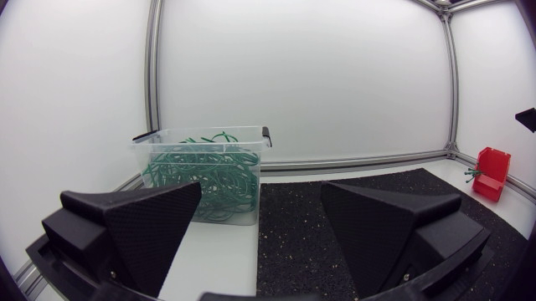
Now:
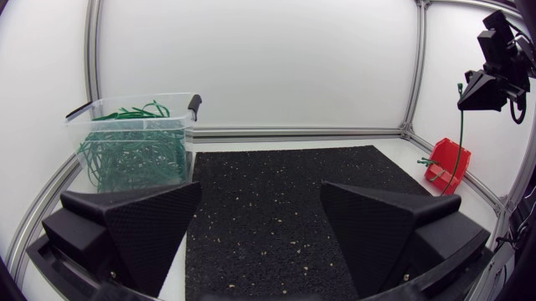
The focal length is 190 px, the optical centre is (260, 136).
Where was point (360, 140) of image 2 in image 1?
[411, 165]
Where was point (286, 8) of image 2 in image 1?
[331, 45]
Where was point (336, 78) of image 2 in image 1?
[383, 106]
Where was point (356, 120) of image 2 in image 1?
[405, 146]
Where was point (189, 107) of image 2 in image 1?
[263, 134]
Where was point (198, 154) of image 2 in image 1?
[262, 185]
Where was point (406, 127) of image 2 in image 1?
[451, 147]
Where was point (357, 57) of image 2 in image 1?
[399, 83]
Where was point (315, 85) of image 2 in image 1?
[366, 116]
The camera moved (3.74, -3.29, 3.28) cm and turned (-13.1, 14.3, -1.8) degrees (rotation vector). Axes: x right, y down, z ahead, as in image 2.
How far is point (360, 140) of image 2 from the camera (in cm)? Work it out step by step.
In image 1: (411, 165)
Lens distortion: too large to triangulate
Estimated depth: about 69.8 cm
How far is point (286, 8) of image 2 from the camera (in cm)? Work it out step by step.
In image 1: (331, 45)
Lens distortion: too large to triangulate
Estimated depth: about 49.1 cm
